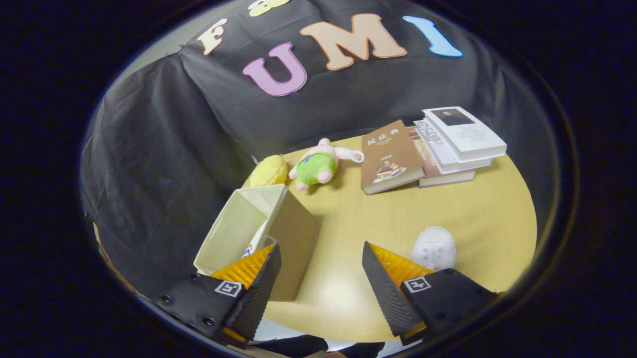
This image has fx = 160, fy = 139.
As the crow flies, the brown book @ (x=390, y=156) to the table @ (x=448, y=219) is 0.23 metres.
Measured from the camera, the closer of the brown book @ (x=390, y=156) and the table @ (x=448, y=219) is the table.
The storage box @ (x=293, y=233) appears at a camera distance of 0.33 metres.
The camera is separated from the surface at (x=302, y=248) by 0.35 metres.
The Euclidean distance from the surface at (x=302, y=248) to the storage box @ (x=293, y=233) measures 0.05 metres.
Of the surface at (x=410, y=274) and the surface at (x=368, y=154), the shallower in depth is the surface at (x=410, y=274).
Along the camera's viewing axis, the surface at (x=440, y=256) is 0.20 metres out.
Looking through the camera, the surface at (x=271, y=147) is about 0.93 metres away.
